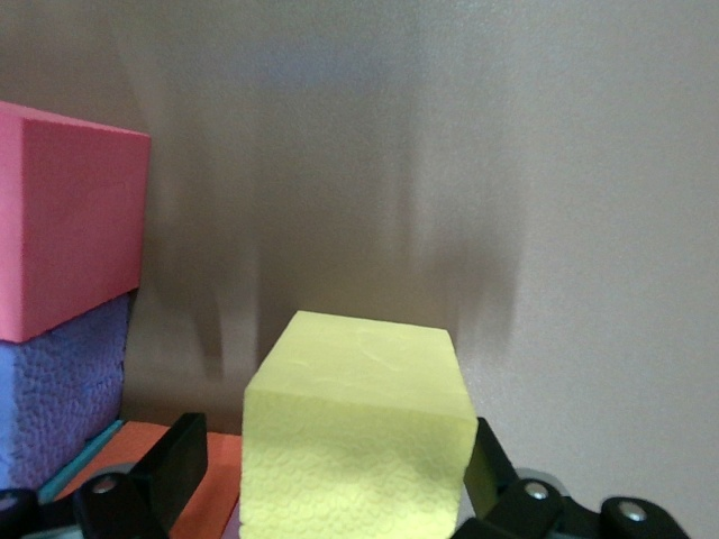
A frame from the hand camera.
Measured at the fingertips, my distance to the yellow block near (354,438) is 57 millimeters.
